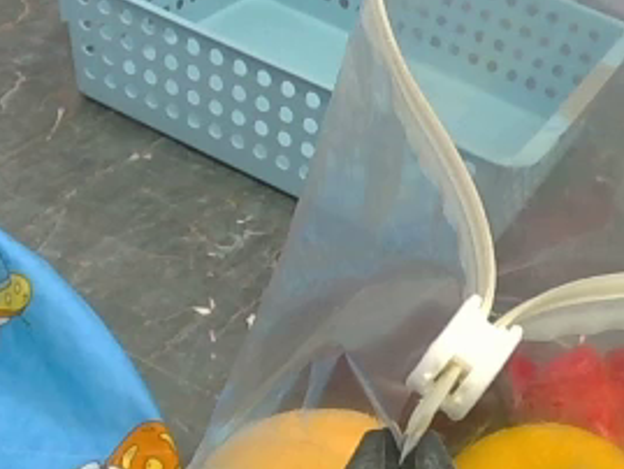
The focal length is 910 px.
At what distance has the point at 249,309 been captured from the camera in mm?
453

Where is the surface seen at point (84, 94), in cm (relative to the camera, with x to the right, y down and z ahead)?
(-13.5, -8.3, 57.7)

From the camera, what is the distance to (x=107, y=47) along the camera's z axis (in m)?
0.538

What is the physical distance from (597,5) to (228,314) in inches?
10.13

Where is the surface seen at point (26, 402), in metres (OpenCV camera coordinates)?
(-0.119, 0.071, 0.388)

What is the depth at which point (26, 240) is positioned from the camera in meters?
0.474

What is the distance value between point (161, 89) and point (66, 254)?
4.59 inches

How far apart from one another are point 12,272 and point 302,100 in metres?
0.171

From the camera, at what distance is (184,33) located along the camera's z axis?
49.6 centimetres

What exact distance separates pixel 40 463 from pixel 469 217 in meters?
0.279

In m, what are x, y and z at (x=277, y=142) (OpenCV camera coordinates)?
(-0.018, -0.049, 0.504)

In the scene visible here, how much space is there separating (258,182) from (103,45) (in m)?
0.114

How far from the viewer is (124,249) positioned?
18.76 inches

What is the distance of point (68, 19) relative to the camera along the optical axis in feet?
1.779

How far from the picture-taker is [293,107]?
1.583 feet

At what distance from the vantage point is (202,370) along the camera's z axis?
0.420m

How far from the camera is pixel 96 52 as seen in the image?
544 millimetres
